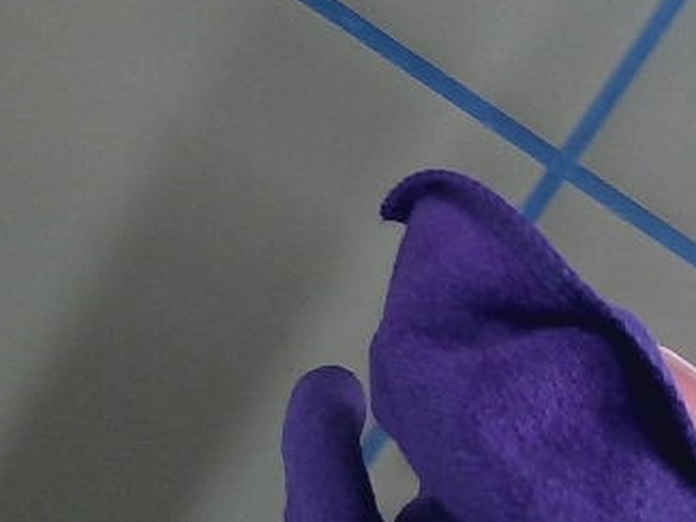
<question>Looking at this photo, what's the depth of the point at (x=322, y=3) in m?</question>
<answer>0.452</answer>
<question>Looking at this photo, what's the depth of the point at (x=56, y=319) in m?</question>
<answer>0.461</answer>
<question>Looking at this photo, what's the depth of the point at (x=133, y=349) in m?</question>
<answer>0.460</answer>
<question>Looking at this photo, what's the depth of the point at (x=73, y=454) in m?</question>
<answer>0.463</answer>
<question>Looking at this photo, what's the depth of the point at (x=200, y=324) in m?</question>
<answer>0.459</answer>
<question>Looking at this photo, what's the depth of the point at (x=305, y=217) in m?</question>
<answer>0.455</answer>
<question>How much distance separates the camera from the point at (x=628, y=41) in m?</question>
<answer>0.446</answer>
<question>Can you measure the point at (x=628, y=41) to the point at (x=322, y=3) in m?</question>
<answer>0.144</answer>
